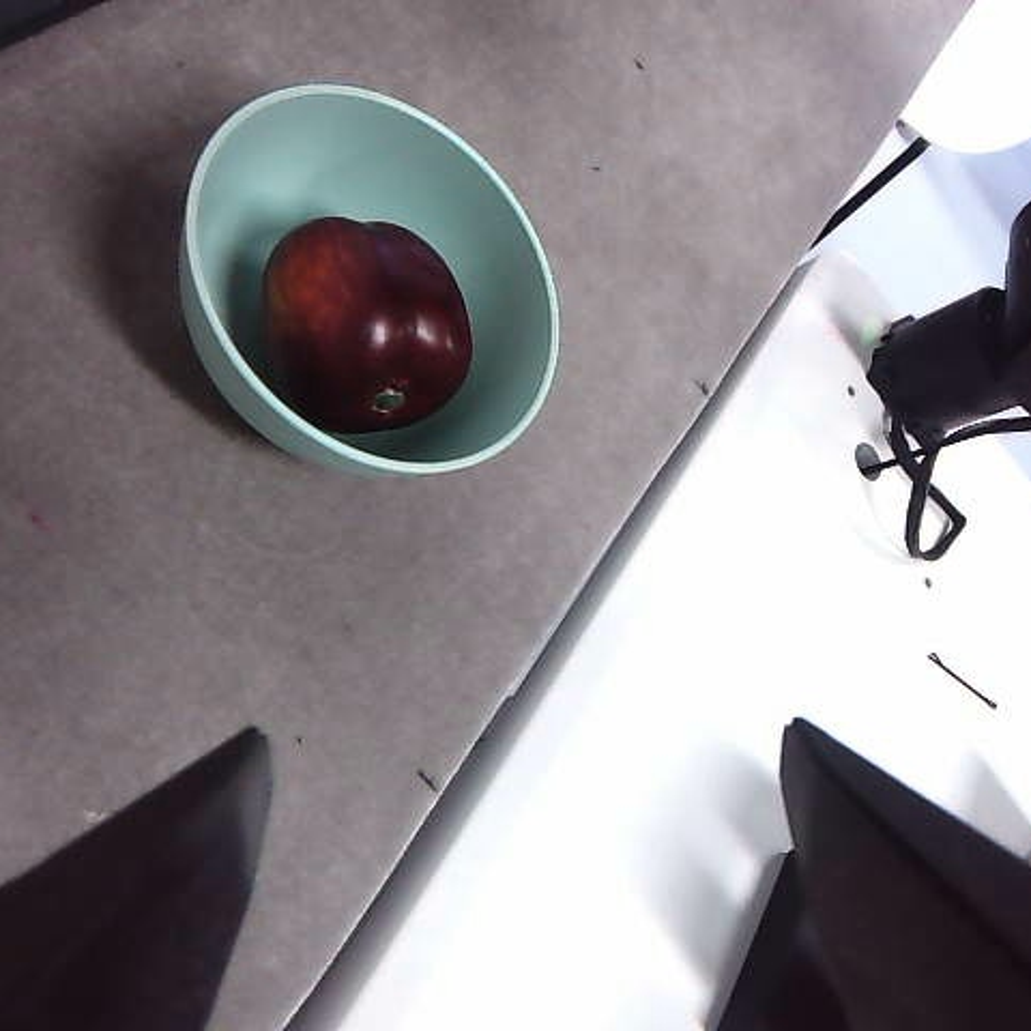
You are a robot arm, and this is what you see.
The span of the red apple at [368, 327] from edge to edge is 2.3 inches.
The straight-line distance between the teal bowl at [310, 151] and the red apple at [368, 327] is 2.7 inches.
